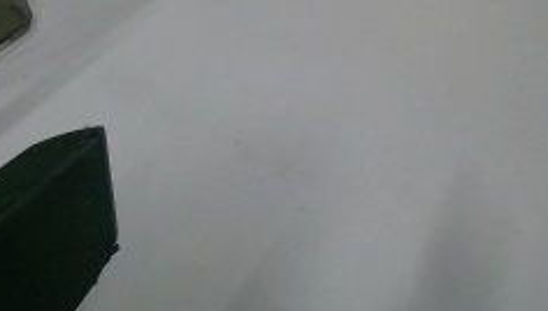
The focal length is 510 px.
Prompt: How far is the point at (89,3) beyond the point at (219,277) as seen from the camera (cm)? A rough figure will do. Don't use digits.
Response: Seven centimetres.

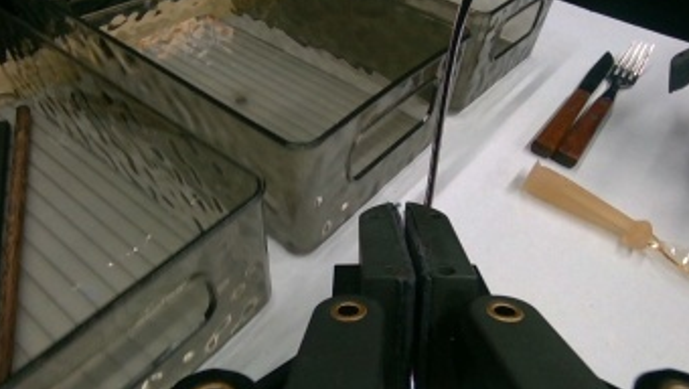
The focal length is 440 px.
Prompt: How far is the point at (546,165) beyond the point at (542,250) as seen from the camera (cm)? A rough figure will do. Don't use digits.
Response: Five centimetres.

